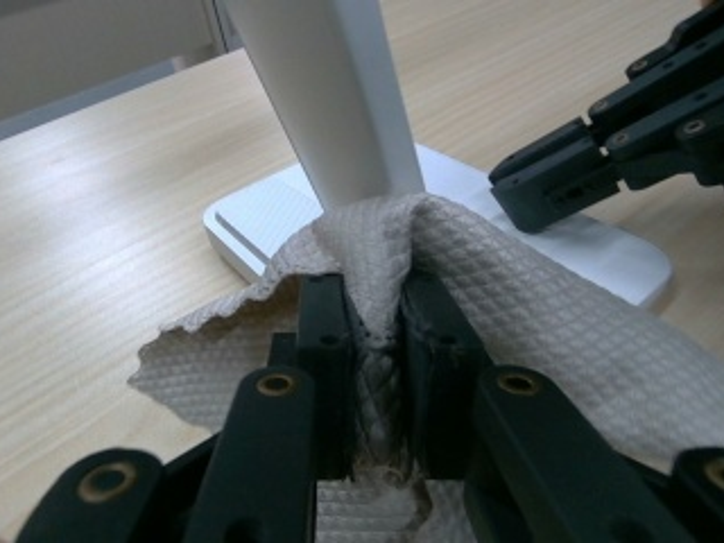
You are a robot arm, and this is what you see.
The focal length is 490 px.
Q: How far is the spot at 349,356 from me, looking through this camera? Tell me briefly.
A: Roughly 3.0 inches from the viewpoint.
Q: Would you say the pale waffle-textured cloth @ 548,329 is behind the spot at 62,179, depth-wise, from the camera's view?
A: Nope
Q: camera to the spot at 250,376 distance pls
Tell me briefly.
A: 2.8 inches from the camera.
Q: How do the spot at 98,53 and the spot at 686,168 compare, which is closer to the camera? Tell me briefly.
A: I'd say the spot at 686,168.
Q: Does the gap between the lens and the spot at 64,50 exceed 90 inches?
A: Nope
